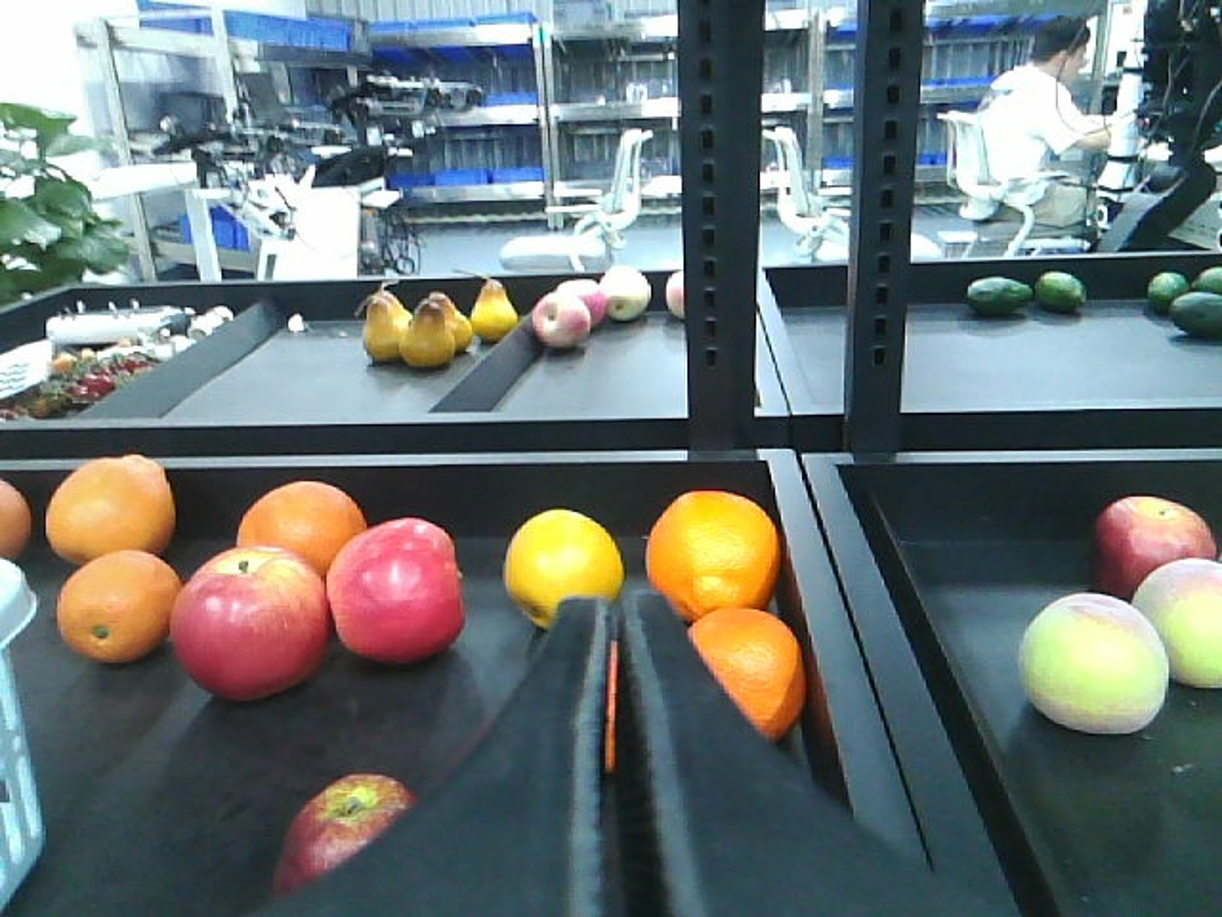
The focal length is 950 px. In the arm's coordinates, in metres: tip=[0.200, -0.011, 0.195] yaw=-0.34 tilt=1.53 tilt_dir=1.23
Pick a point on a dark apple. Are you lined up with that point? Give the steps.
Dark apple: pixel (338, 826)
Going straight down, the gripper lands: below the image
Gap right in the image ~ -0.110 m
Gap up in the image ~ 0.197 m
Image right, in the arm's axes = (cos(yaw), sin(yaw)) = (cos(-0.34), sin(-0.34)) = (0.943, -0.333)
Image up, in the arm's axes = (-sin(yaw), cos(yaw)) = (0.333, 0.943)
Move = gap right * image right + gap up * image up = -0.110 * (0.943, -0.333) + 0.197 * (0.333, 0.943) = (-0.038, 0.222) m
New position = tip + move = (0.200, -0.011) + (-0.038, 0.222) = (0.162, 0.211) m
Distance to move = sqrt((-0.038)**2 + 0.222**2) = 0.225 m
Lined up (within 0.02 m)? 0.225 >= 0.02, so no
